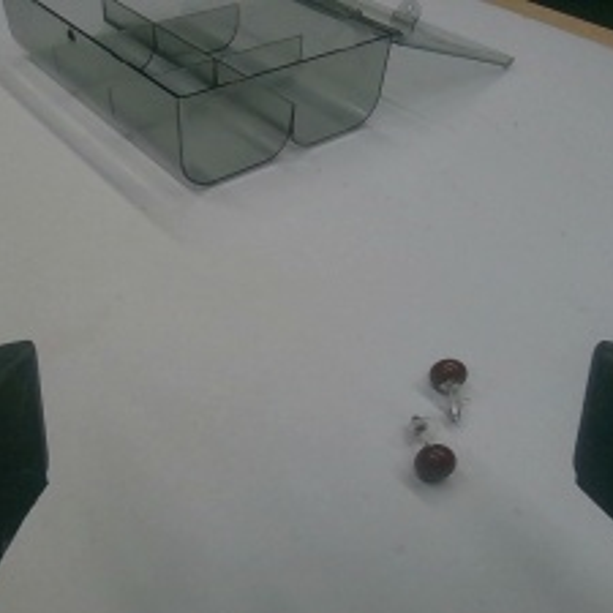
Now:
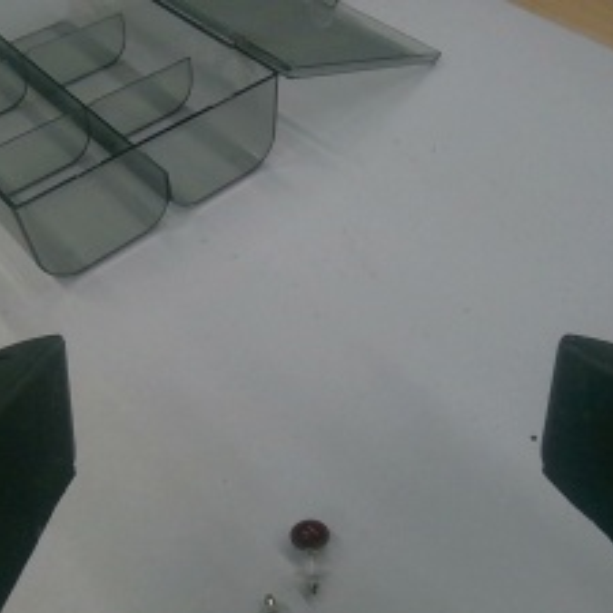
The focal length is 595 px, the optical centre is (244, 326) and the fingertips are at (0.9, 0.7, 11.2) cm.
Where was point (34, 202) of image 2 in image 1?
[192, 97]
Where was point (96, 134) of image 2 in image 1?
[223, 75]
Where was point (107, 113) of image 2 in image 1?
[231, 66]
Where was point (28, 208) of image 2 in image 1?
[187, 100]
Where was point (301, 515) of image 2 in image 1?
[439, 357]
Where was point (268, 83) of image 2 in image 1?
[381, 42]
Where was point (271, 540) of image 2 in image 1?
[409, 380]
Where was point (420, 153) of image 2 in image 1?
[506, 126]
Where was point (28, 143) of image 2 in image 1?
[168, 74]
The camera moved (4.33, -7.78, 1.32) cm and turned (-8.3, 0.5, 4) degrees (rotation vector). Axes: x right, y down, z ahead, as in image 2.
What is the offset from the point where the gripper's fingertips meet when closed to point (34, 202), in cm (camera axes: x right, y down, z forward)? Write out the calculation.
Same point in image 1: (192, 97)
Lens distortion: small
Without the rotation = (192, 97) rotated by (8.3, -0.5, -4) degrees = (163, -4)
Disparity in y = -4 - 202 = -206 px
Pixels from centre = -4 - 326 = -330 px
Depth = (focal length * move down - pixels from centre * move ahead) / disparity = (595 * (-7.78) - (-330) * 1.32) / (-206) = (-4629.1 - (-435.6)) / (-206) = -4193.5 / (-206) = 20.4 cm
Right of the camera = (x - centre x) * depth / focal length = (34 - 244) * 20.4 / 595 = -7.2 cm
Down from the camera = (y - centre y) * depth / focal length = (202 - 326) * 20.4 / 595 = -4.3 cm
Offset = (right, down, depth) - fingertips = (-7.2, -4.3, 20.4) - (0.9, 0.7, 11.2) = (-8.1, -5.0, 9.2) cm
If I closed now, would that point be between the fingertips? no
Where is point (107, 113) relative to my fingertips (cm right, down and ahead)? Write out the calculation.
Same point in image 1: (231, 66)
Lens distortion: small
Without the rotation = (231, 66) rotated by (8.3, -0.5, -4) degrees = (202, -43)
Disparity in y = -43 - 113 = -156 px
Pixels from centre = -43 - 326 = -369 px
Depth = (focal length * move down - pixels from centre * move ahead) / disparity = (595 * (-7.78) - (-369) * 1.32) / (-156) = (-4629.1 - (-487.08)) / (-156) = -4142.02 / (-156) = 26.6 cm
Right of the camera = (x - centre x) * depth / focal length = (107 - 244) * 26.6 / 595 = -6.1 cm
Down from the camera = (y - centre y) * depth / focal length = (113 - 326) * 26.6 / 595 = -9.5 cm
Offset = (right, down, depth) - fingertips = (-6.1, -9.5, 26.6) - (0.9, 0.7, 11.2) = (-7.0, -10.2, 15.4) cm
If I closed now, would that point be between the fingertips? no
